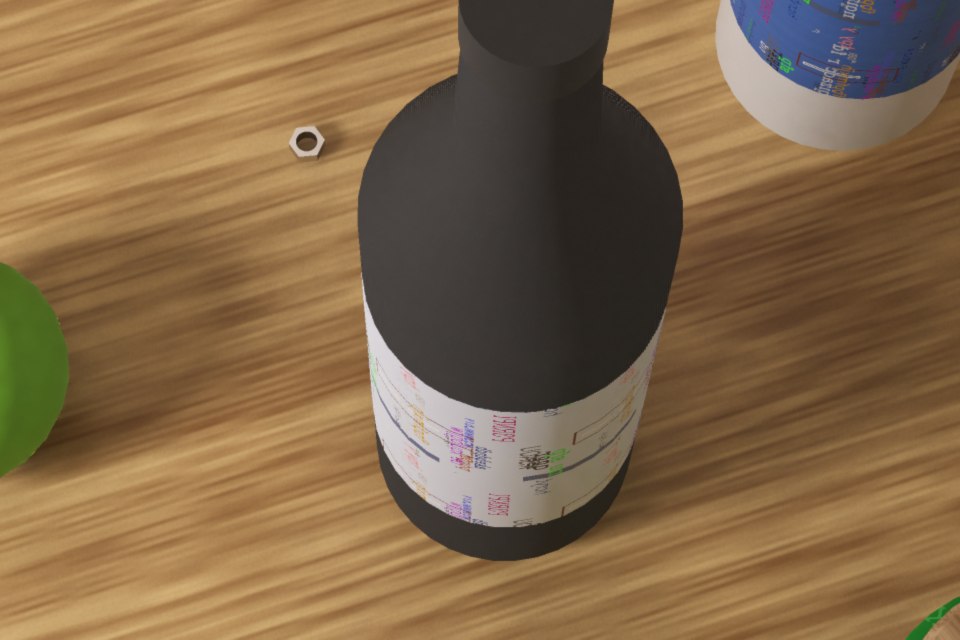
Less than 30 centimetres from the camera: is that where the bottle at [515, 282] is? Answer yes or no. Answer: No
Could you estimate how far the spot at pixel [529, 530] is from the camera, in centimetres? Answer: 75.9 centimetres, roughly.
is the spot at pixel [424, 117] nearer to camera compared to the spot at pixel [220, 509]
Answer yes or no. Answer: Yes
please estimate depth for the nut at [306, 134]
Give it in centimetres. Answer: The depth is 83.1 centimetres.
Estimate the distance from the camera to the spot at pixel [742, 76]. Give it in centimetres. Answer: 82.3 centimetres from the camera.
